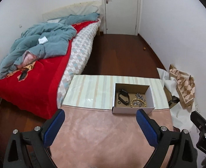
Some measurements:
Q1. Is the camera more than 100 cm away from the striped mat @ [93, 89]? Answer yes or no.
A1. no

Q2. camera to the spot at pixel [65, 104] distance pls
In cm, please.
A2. It's about 42.0 cm away.

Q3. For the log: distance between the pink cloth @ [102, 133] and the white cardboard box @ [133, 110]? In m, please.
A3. Around 0.161 m, point to point.

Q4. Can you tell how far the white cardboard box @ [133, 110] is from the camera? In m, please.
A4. 0.349 m from the camera.

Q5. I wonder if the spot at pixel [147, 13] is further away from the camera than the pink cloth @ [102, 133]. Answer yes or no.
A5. yes

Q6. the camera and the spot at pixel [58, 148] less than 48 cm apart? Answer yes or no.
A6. yes

